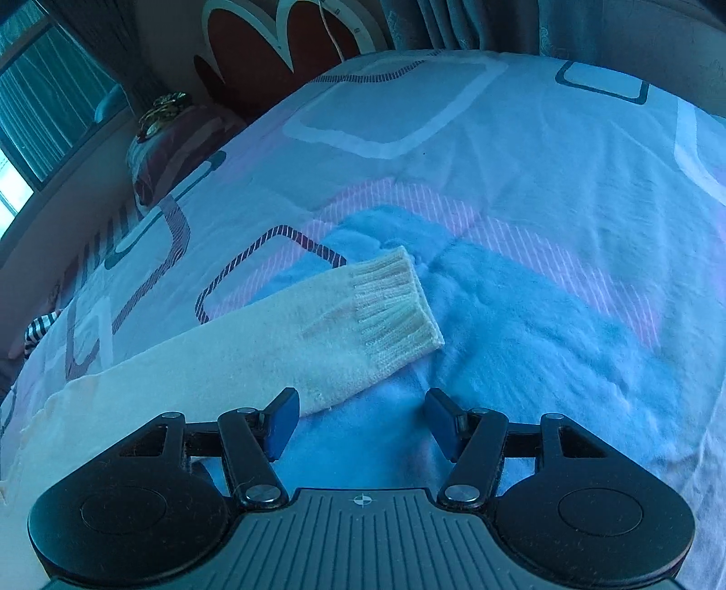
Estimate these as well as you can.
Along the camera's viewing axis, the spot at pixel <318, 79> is 49.7 centimeters out.
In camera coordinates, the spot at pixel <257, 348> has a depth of 21.0 centimeters.
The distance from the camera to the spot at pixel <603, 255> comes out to 15.8 centimeters.
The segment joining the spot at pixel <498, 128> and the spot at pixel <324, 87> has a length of 33.6 centimeters.
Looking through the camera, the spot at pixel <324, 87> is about 45.4 centimeters away.
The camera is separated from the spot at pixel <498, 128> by 25.0 centimeters.
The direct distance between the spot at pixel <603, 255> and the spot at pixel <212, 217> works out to 36.1 centimeters.
